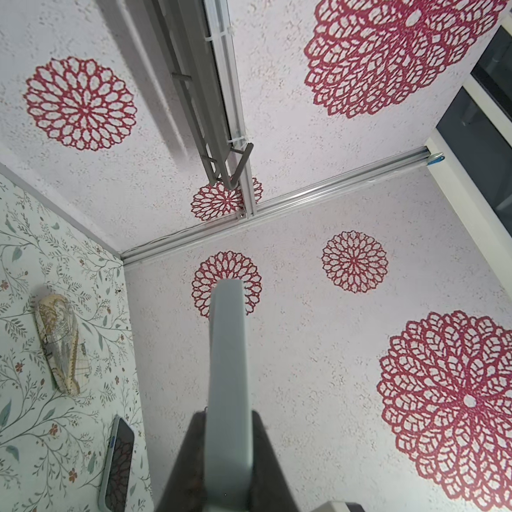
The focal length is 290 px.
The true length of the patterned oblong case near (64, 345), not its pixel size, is 15.6cm.
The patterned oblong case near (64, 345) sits 46.1cm from the camera.
